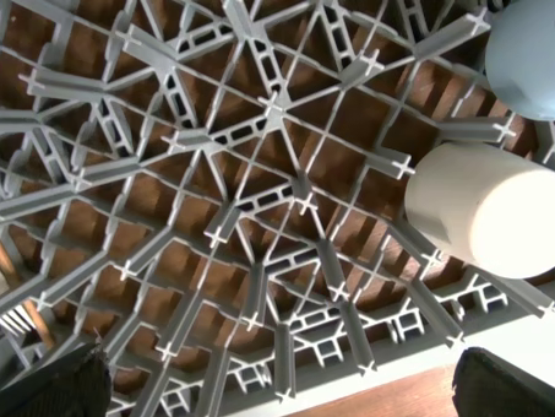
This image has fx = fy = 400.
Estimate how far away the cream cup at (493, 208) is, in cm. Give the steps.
Actual size ≈ 6.0 cm
Endpoints: (471, 263), (515, 156)
Apparent size = √((515 − 471)² + (263 − 156)²) = 116 px
Distance from the camera = focal length × actual size ÷ apparent size = 400 × 6.0 ÷ 116 = 20.7 cm
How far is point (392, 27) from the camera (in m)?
0.264
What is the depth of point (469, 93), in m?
0.265
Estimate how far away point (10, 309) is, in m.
0.261
